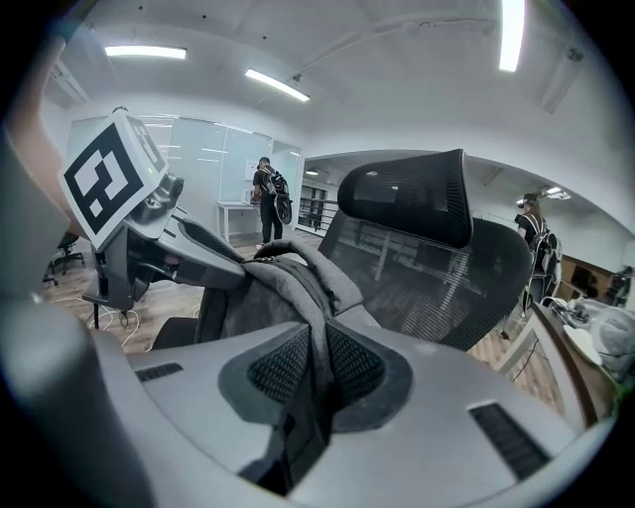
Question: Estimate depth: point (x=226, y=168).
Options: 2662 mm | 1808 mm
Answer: 2662 mm

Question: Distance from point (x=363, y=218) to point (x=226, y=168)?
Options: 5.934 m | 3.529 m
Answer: 3.529 m

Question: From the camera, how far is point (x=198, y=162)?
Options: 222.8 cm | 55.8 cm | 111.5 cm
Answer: 222.8 cm

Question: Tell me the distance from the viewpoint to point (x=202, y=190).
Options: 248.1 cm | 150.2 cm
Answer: 248.1 cm

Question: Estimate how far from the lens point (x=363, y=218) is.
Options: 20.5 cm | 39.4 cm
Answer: 39.4 cm

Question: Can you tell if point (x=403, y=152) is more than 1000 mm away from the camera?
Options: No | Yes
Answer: Yes

